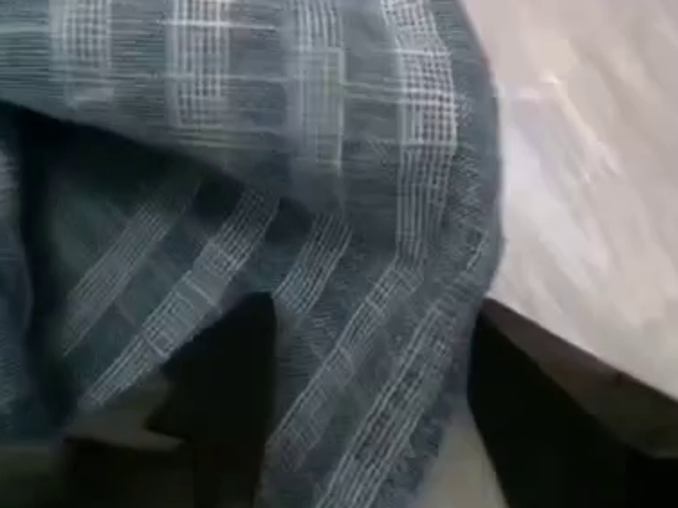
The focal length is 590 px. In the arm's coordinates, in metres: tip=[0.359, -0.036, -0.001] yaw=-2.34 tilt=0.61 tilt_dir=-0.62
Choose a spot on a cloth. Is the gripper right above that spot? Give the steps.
Cloth: at (114, 110)
Spot straight below the gripper: (367, 320)
Error right in the image ≈ -0.043 m
Error up in the image ≈ 0.035 m
Image right, in the arm's axes = (cos(yaw), sin(yaw)) = (cos(-2.34), sin(-2.34)) = (-0.696, -0.718)
Image up, in the arm's axes = (-sin(yaw), cos(yaw)) = (0.718, -0.696)
Move = error right × image right + error up × image up = -0.043 × (-0.696, -0.718) + 0.035 × (0.718, -0.696) = (0.055, 0.007) m
Goal = tip + move = (0.359, -0.036) + (0.055, 0.007) = (0.414, -0.029) m
Distance to move = √(0.055² + 0.007²) = 0.055 m
Lined up (within 0.02 m)? 0.055 ≥ 0.02, so no
